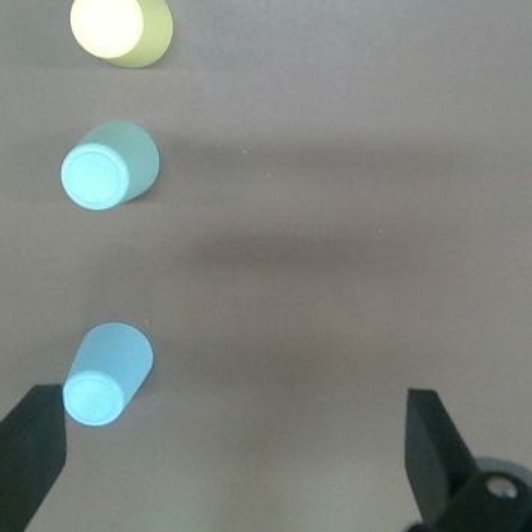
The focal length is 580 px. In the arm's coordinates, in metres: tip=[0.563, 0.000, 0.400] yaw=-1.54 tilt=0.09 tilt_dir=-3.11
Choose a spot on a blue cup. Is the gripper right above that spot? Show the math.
Blue cup: at (114, 357)
Spot straight below the gripper: (263, 167)
Offset right in the picture ≈ -0.144 m
Offset up in the picture ≈ -0.173 m
Picture right, in the arm's axes = (cos(yaw), sin(yaw)) = (cos(-1.54), sin(-1.54)) = (0.031, -1.000)
Picture up, in the arm's axes = (-sin(yaw), cos(yaw)) = (1.000, 0.031)
Move = offset right · picture right + offset up · picture up = -0.144 · (0.031, -1.000) + (-0.173) · (1.000, 0.031) = (-0.177, 0.139) m
Target = tip + move = (0.563, 0.000) + (-0.177, 0.139) = (0.386, 0.139) m
Distance to move = √((-0.177)² + 0.139²) = 0.225 m
Lined up (within 0.02 m)? 0.225 ≥ 0.02, so no
